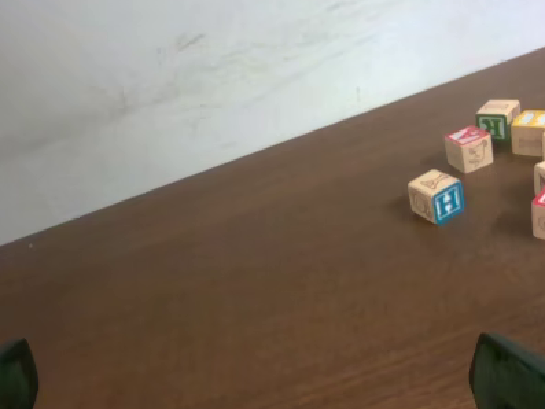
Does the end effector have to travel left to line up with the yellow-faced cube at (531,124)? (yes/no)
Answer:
No
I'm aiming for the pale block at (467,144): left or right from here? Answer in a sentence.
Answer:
I'm going with right.
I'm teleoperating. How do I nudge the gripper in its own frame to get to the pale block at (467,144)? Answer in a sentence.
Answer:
The fingertips will meet the pale block at (467,144) after a gripper-frame move of 18.9 cm to the right, 5.7 cm down and 31.1 cm forward.
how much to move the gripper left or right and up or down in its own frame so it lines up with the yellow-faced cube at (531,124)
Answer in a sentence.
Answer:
Go 24.1 cm to the right and 3.7 cm down.
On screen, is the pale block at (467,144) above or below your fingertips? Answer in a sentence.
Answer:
The pale block at (467,144) appears above the fingertips in the image.
